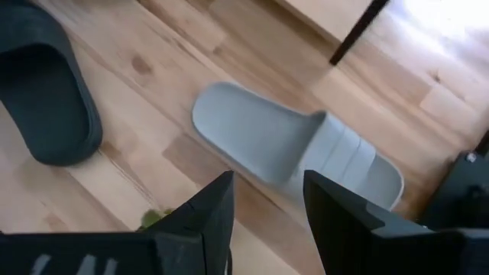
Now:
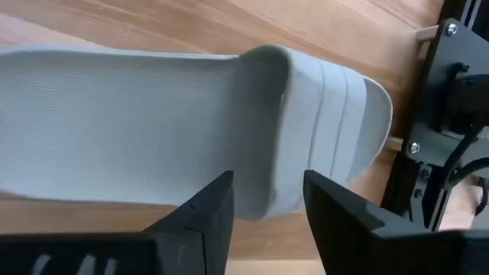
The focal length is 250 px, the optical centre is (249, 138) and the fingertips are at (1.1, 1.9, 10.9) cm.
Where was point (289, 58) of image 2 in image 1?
[326, 115]
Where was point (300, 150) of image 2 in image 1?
[316, 162]
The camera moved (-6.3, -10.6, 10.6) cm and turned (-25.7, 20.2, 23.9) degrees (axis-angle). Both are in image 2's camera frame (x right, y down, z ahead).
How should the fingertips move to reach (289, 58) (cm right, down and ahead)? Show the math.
In image 1: (326, 115)
Lens distortion: small
With the camera's turn undone = (326, 115) rotated by (25.7, -20.2, -23.9) degrees = (198, -22)
Disparity in x = 198 - 289 = -91 px
Pixels from centre = 198 - 249 = -51 px
Depth = (focal length * move right - pixels from centre * move ahead) / disparity = (250 * (-6.3) - (-51) * 10.6) / (-91) = (-1575 - (-540.6)) / (-91) = -1034.4 / (-91) = 11.4 cm
Right of the camera = (x - centre x) * depth / focal length = (289 - 249) * 11.4 / 250 = 1.8 cm
Down from the camera = (y - centre y) * depth / focal length = (58 - 138) * 11.4 / 250 = -3.6 cm
Offset = (right, down, depth) - fingertips = (1.8, -3.6, 11.4) - (1.1, 1.9, 10.9) = (0.7, -5.5, 0.5) cm
Between the fingers? no
